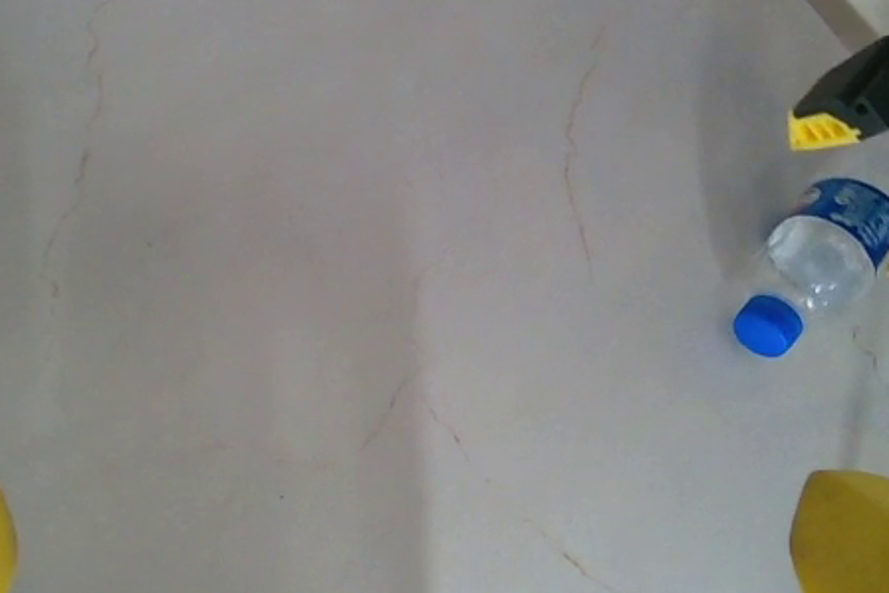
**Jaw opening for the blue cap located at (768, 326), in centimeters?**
3.0 cm.

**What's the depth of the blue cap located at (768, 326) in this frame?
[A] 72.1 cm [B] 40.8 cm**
B

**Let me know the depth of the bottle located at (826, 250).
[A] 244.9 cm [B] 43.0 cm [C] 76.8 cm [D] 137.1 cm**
B

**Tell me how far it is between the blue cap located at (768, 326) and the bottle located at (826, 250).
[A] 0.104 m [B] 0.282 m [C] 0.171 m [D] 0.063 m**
D

